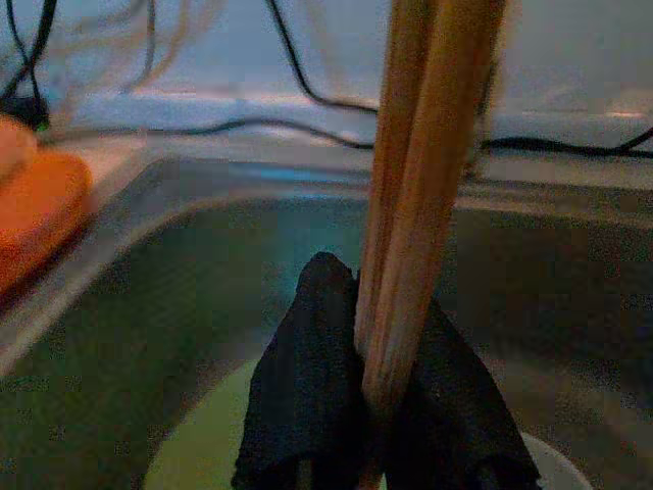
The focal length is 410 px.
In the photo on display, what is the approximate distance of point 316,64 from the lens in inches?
14.10

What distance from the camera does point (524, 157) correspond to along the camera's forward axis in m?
0.376

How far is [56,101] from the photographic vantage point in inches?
15.63

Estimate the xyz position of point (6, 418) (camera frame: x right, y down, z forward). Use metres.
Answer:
(-0.155, 0.081, 0.198)

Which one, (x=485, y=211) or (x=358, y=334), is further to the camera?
(x=485, y=211)

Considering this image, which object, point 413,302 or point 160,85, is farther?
point 160,85

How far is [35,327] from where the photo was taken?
0.216 m

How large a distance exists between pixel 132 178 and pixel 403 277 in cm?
33.9

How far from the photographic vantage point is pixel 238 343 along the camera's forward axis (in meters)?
0.385

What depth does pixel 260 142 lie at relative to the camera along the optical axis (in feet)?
1.276

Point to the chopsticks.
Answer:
(429, 204)

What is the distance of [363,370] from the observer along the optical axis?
0.064m

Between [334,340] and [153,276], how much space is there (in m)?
0.260

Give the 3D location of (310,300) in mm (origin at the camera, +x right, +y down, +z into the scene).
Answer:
(-3, 9, 74)

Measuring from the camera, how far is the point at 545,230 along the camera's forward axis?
12.65 inches

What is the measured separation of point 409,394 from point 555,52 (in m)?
0.373

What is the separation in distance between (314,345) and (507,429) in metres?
0.030
